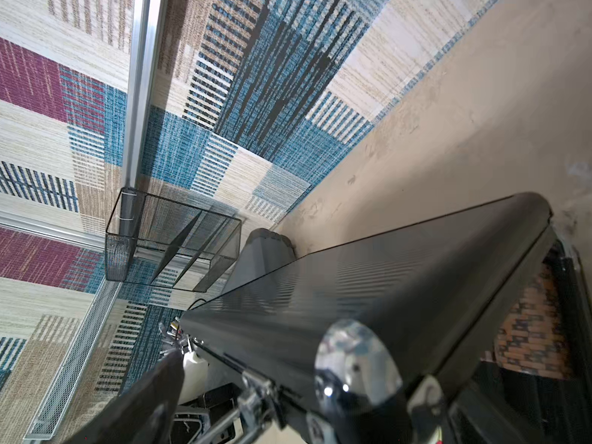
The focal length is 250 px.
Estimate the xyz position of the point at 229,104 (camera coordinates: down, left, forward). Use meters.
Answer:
(-0.210, 0.125, 0.492)

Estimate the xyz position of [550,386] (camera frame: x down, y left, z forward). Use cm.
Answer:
(10.1, -16.8, 15.8)

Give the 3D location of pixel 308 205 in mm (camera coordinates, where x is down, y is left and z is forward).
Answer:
(-37, -32, 605)

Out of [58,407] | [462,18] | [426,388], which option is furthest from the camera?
[58,407]

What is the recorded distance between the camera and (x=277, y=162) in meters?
0.60

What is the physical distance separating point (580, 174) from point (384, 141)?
0.26m

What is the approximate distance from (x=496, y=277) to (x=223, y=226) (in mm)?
742

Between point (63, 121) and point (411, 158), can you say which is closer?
point (411, 158)

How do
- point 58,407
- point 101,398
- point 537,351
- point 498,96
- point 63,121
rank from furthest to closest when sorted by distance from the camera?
point 101,398, point 58,407, point 63,121, point 498,96, point 537,351

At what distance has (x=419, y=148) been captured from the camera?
350 millimetres

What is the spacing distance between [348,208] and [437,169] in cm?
16.9

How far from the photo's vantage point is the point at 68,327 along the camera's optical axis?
80.0 centimetres

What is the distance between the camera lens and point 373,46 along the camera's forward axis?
1.273ft

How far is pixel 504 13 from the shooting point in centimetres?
29.5

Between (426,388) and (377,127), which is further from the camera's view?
(377,127)

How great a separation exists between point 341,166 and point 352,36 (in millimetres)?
211

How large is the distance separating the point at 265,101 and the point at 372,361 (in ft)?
1.61

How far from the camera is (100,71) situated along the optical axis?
0.45 metres

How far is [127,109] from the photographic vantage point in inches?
18.60

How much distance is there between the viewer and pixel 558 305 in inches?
6.58

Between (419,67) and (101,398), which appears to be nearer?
(419,67)

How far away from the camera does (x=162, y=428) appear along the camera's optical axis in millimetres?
85

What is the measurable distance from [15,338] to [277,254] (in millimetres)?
795
